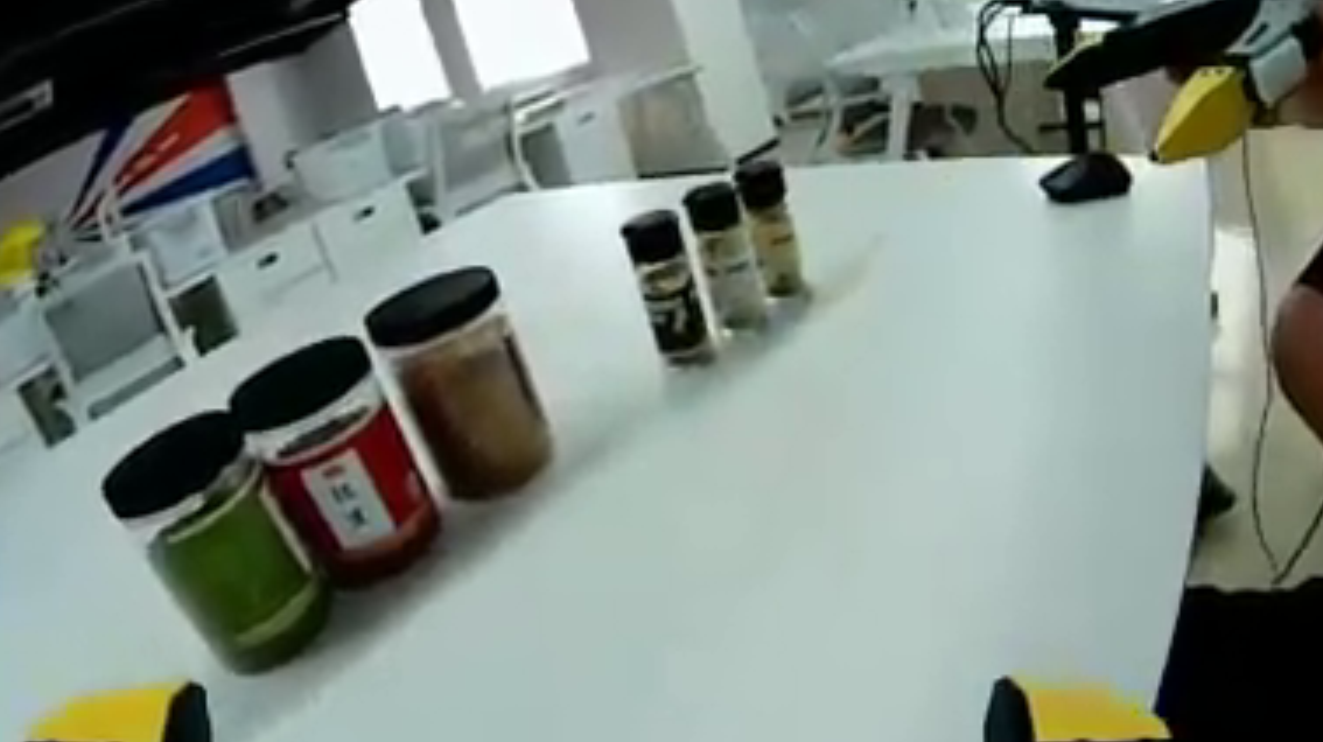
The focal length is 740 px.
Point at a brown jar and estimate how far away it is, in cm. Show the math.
Pixel: (449, 344)
Opposite edges: (421, 285), (522, 485)
Size in the image = sqrt((522 - 421)^2 + (485 - 285)^2) = 224 px
Real size: about 13.5 cm
Distance = focal length * real size / size in the image = 740 * 13.5 / 224 = 44.6 cm
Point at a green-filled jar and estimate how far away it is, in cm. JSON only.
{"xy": [208, 526], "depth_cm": 31.0}
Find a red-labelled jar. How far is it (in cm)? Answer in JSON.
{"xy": [327, 432], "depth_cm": 35.8}
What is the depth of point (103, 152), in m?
5.96
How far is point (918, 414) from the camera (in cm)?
38.1
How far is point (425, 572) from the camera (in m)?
0.39
